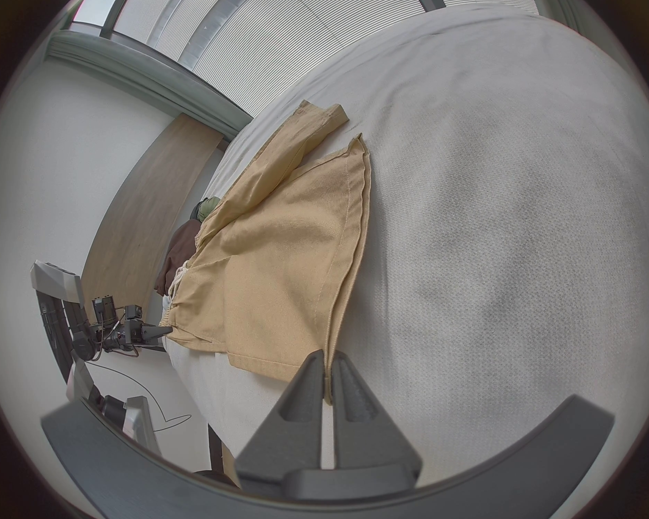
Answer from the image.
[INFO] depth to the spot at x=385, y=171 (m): 0.145
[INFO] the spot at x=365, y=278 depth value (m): 0.129
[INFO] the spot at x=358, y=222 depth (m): 0.135
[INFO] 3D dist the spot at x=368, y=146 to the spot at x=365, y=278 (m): 0.142
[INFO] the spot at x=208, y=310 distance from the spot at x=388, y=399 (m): 0.298
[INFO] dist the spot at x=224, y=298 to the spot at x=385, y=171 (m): 0.251
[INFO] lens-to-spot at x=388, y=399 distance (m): 0.089
